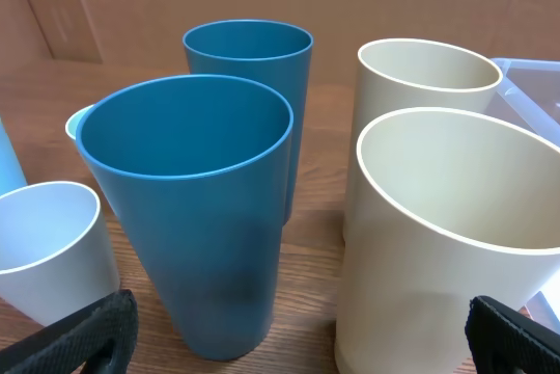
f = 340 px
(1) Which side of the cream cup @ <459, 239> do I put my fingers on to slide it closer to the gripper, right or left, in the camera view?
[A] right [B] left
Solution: A
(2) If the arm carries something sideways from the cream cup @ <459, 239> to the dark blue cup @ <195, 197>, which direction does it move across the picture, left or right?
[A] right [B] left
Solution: B
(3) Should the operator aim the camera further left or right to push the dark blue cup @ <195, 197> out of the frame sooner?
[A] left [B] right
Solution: B
